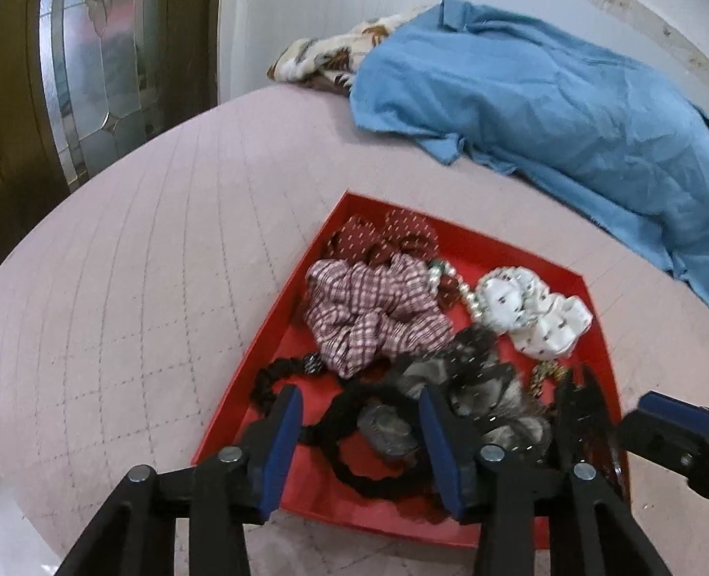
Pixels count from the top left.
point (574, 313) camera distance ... 8 in
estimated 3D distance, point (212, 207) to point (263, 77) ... 35 in
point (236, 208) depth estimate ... 12 in
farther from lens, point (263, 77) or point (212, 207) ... Point (263, 77)
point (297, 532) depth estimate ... 5 in
